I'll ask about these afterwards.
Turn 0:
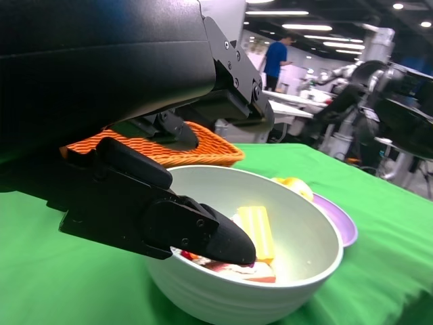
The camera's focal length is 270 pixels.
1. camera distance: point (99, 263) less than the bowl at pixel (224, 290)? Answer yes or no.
no
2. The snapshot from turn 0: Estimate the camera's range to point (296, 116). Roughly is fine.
approximately 2.1 metres
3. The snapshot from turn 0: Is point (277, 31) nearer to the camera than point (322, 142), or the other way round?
point (322, 142)
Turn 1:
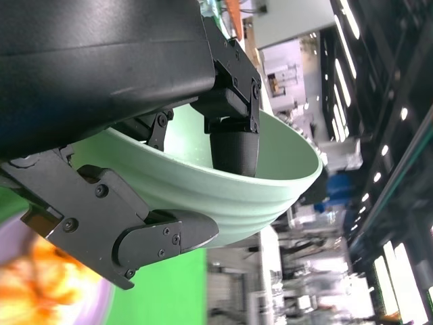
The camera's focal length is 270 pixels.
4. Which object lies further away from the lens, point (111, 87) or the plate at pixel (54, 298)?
the plate at pixel (54, 298)
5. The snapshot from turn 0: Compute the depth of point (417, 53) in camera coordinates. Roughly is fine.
approximately 5.5 metres
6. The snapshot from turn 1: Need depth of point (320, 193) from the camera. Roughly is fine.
approximately 3.4 metres
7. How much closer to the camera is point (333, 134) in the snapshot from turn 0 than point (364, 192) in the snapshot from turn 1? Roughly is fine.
3.3 metres
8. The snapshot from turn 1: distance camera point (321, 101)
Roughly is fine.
approximately 6.1 metres
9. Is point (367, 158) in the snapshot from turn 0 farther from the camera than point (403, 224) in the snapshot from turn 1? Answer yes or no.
no
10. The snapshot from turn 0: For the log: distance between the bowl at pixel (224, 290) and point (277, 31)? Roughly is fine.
approximately 6.4 metres
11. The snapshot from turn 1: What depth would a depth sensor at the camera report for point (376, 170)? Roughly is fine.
approximately 6.0 metres
